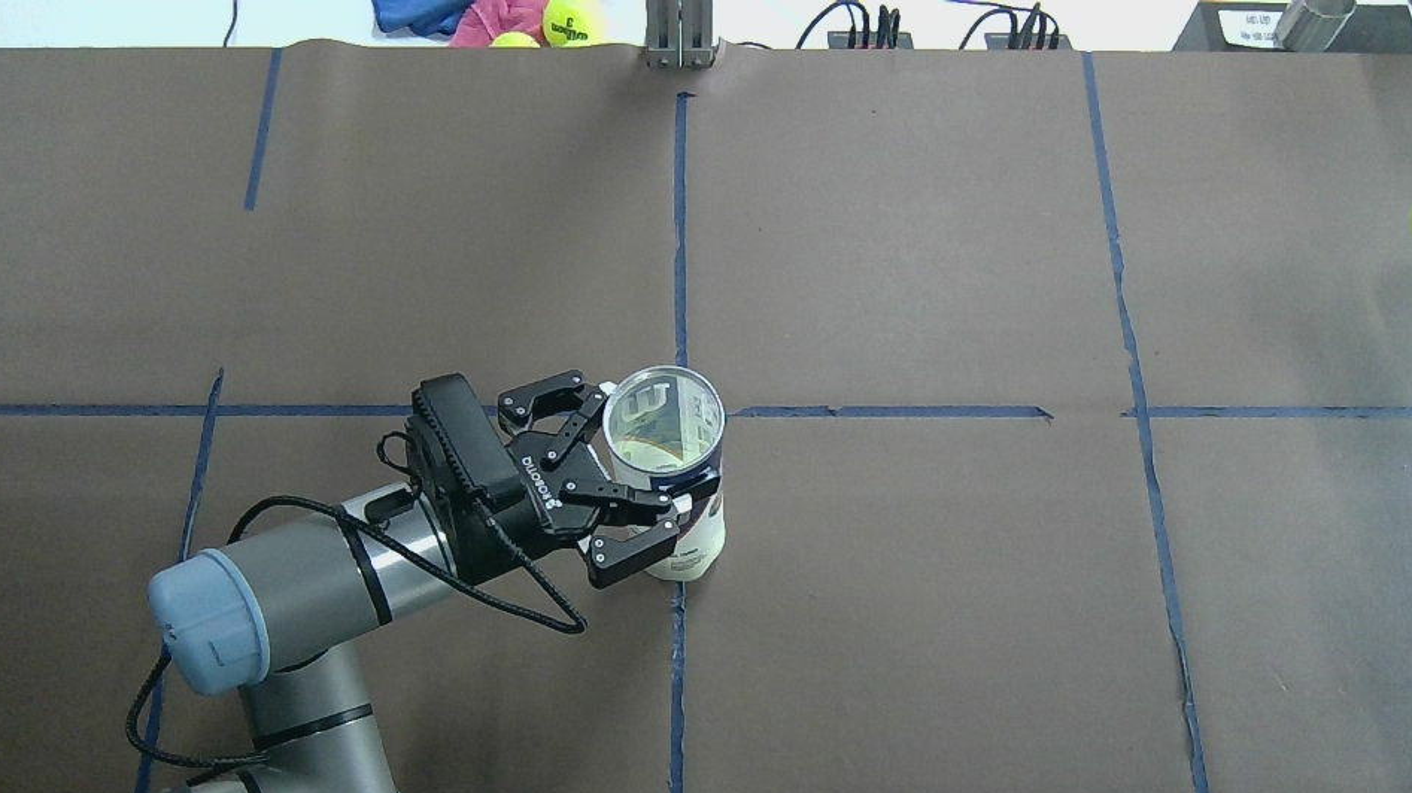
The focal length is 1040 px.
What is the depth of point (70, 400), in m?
0.90
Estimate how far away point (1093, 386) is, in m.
0.91
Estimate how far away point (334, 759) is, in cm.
64.8
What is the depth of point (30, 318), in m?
0.93
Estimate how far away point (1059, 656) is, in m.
0.82
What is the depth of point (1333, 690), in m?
0.82
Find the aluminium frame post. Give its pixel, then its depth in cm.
(677, 32), 98.9 cm
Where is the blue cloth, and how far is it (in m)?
(425, 18), 1.178 m
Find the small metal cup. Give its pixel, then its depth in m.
(1303, 24), 1.077 m
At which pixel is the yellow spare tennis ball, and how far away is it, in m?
(565, 23), 1.121 m
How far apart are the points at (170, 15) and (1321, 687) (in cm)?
136.5
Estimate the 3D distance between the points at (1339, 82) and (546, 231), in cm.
79.3
